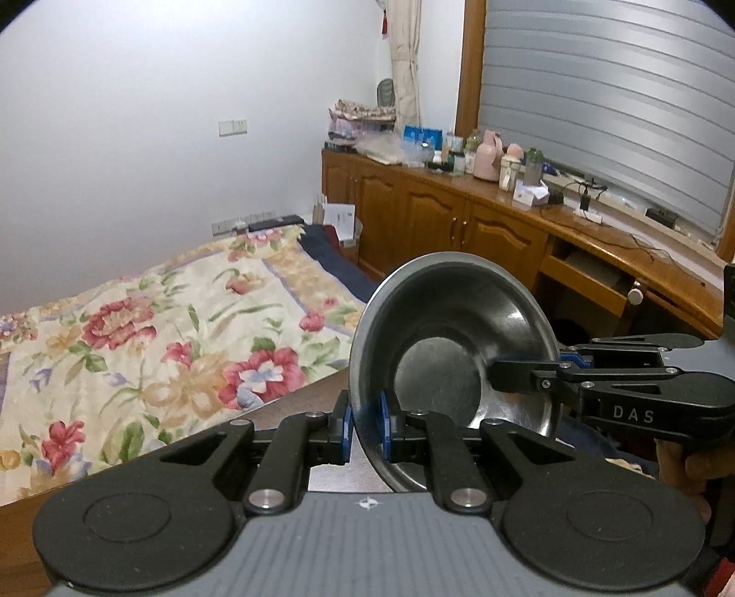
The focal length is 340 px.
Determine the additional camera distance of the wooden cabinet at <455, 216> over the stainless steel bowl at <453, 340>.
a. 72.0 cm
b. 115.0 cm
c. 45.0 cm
b
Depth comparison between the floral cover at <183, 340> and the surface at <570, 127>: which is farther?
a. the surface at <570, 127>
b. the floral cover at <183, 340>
a
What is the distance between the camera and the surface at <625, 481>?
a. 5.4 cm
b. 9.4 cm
a
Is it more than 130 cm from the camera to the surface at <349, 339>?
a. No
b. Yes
a
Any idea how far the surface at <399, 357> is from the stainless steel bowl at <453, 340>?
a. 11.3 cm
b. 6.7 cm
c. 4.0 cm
c
